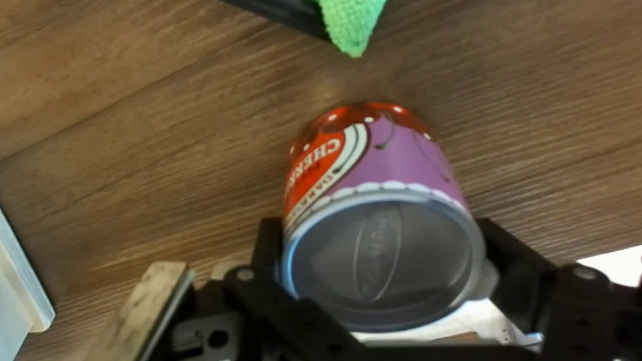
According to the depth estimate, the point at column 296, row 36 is 0.157 metres from the camera.
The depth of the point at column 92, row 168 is 0.189 metres.
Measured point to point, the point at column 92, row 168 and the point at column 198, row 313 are 0.110 metres apart.
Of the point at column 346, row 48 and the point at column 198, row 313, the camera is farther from the point at column 346, row 48.
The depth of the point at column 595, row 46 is 0.161 metres.
